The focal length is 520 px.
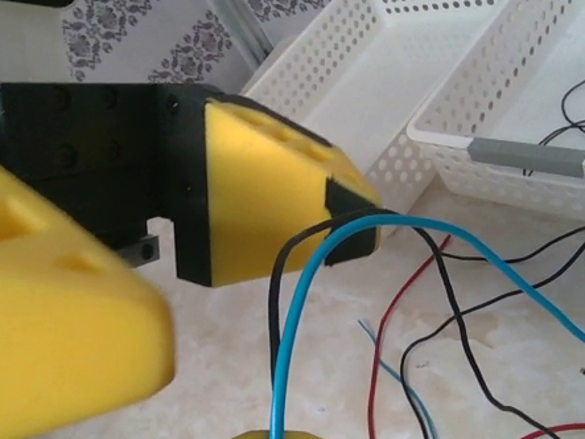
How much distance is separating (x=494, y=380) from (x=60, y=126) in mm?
314

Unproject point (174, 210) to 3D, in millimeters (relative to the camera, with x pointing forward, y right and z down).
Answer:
(170, -39, -3)

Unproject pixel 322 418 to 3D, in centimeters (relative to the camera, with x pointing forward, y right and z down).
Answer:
(38.6, 2.3, 15.2)

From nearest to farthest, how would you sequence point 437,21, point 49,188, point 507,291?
point 49,188 → point 507,291 → point 437,21

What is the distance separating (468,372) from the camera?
355 millimetres

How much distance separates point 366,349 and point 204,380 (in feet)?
0.533

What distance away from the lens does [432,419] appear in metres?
0.345

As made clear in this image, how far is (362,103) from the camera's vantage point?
0.638 meters

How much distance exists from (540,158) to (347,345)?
7.81 inches

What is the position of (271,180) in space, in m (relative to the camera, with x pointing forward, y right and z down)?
(0.147, -0.006, -0.011)

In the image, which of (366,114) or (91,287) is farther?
(366,114)

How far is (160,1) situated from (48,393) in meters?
0.838

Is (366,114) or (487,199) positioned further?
(366,114)

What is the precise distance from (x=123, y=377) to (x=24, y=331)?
0.046 ft

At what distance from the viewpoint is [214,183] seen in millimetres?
158

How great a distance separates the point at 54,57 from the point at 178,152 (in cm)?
4.3

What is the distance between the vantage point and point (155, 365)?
6.9 centimetres

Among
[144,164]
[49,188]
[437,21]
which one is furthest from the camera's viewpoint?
[437,21]

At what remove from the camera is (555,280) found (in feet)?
1.210

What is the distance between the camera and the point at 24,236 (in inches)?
2.95

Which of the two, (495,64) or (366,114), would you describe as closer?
(495,64)

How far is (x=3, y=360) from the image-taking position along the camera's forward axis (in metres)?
0.063

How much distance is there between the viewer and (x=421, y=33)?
672mm
